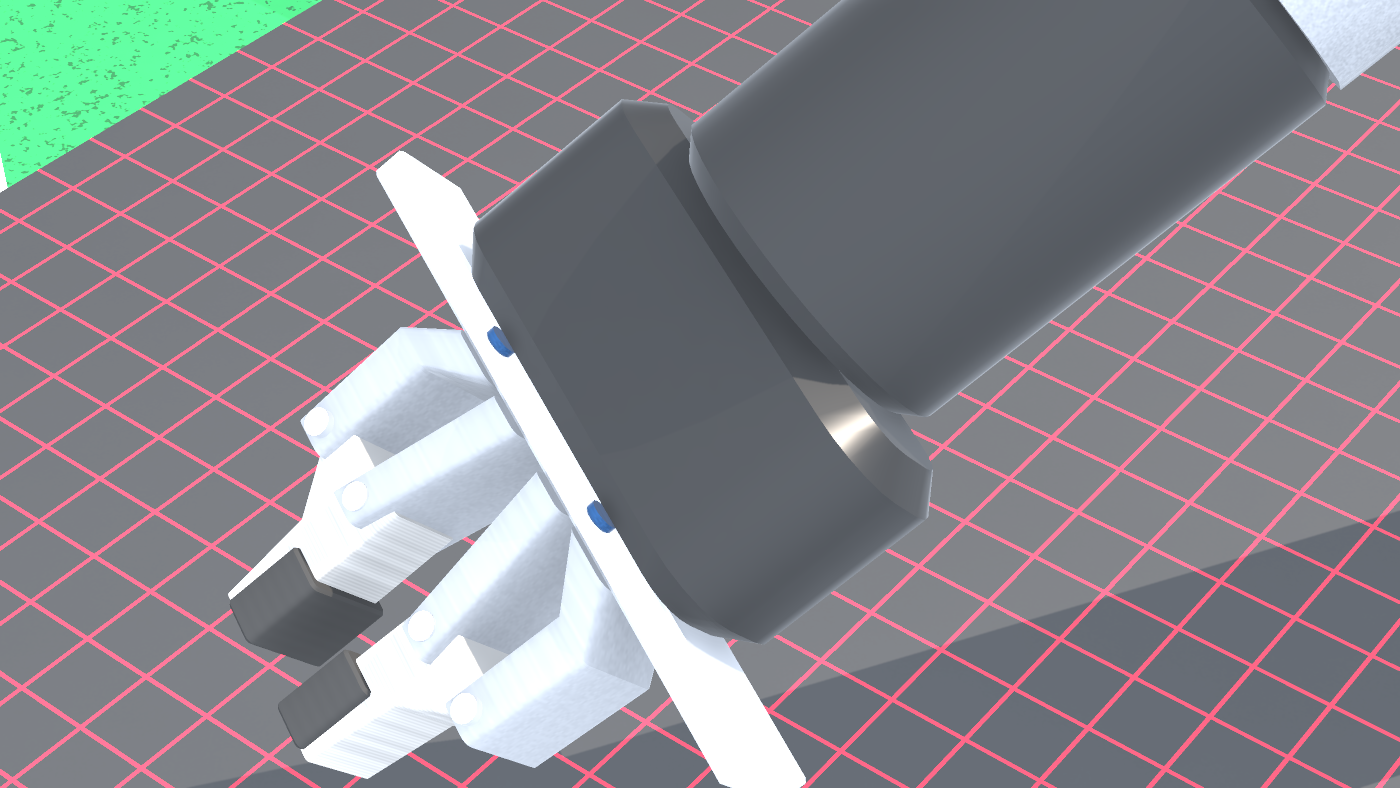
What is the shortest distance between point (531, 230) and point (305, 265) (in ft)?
0.883

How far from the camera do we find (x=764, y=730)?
367 mm

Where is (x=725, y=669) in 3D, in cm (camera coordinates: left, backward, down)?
(-0.4, -37.1, 3.9)

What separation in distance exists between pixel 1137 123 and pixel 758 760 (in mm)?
99

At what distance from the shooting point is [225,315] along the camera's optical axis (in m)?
0.633

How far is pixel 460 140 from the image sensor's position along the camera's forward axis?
0.689 meters

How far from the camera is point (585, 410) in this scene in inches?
14.76

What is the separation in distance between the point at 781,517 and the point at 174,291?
31.7cm

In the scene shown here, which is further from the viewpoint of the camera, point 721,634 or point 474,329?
point 474,329

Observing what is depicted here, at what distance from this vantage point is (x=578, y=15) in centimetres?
73.5

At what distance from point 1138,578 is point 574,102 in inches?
8.71

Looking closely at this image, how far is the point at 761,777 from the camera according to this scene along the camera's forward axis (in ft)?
1.181

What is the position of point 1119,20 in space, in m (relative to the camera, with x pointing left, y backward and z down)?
(-0.055, -0.344, -0.049)

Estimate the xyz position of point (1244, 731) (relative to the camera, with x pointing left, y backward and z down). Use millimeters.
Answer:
(-109, -530, 68)

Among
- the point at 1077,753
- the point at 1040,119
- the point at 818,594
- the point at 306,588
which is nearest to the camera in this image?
the point at 1040,119

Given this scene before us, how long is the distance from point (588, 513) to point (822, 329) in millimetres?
43

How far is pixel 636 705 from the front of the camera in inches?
21.09

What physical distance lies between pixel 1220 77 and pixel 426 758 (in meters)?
0.244

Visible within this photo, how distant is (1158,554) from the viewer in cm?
56.9

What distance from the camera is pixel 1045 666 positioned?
544 millimetres

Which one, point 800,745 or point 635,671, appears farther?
point 800,745

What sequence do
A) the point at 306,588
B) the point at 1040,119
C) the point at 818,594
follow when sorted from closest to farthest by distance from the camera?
1. the point at 1040,119
2. the point at 818,594
3. the point at 306,588
